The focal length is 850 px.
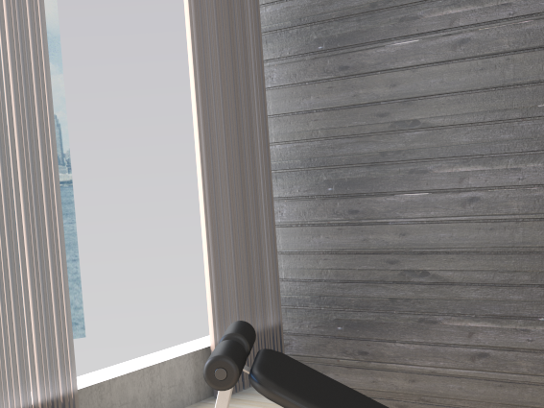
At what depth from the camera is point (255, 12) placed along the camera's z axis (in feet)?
15.3

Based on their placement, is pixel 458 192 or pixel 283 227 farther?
pixel 283 227

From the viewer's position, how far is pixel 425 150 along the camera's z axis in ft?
11.5

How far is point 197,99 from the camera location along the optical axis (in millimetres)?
4237

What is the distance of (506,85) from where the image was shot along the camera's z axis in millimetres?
3300

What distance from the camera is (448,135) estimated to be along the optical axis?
3.44m

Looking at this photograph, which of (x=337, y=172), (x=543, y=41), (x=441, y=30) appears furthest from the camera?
(x=337, y=172)

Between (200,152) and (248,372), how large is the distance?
2.29 metres

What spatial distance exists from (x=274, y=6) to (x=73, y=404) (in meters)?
1.96

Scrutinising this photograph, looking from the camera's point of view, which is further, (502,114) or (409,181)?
(409,181)

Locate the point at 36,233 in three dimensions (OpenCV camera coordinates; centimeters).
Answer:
(-96, 12, 341)

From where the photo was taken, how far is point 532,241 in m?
3.29

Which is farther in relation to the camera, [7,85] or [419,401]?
[419,401]

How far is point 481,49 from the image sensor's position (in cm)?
334

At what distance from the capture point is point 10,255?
10.7 ft

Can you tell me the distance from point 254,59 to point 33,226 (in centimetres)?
179

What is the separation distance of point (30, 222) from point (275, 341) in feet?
5.99

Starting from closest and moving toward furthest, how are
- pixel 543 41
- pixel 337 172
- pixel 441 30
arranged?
pixel 543 41
pixel 441 30
pixel 337 172

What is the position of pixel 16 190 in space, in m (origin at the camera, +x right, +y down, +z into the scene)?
(-1.01, -0.05, 3.30)

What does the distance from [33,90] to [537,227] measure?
2.03 m

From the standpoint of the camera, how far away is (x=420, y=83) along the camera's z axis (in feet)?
11.5

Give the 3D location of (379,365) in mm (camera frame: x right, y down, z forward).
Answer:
(461, 696, 3696)

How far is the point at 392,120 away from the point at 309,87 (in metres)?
0.43
